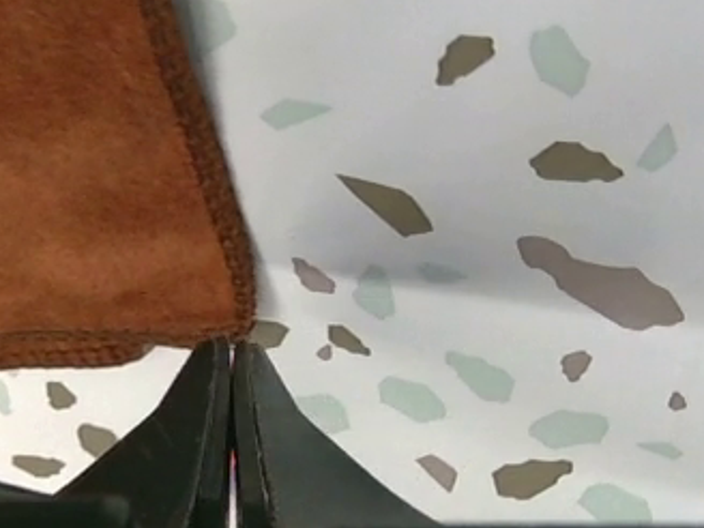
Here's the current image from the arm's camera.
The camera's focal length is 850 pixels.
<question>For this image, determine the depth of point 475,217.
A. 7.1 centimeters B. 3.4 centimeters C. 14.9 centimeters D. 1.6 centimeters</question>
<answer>C</answer>
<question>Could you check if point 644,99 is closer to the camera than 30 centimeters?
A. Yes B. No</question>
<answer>A</answer>
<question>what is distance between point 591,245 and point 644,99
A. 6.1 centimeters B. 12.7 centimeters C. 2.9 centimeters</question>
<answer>C</answer>
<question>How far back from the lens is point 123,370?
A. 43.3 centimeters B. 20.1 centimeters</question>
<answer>B</answer>
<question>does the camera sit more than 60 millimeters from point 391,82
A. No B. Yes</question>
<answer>B</answer>
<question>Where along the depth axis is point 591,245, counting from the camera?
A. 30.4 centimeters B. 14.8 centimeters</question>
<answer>B</answer>
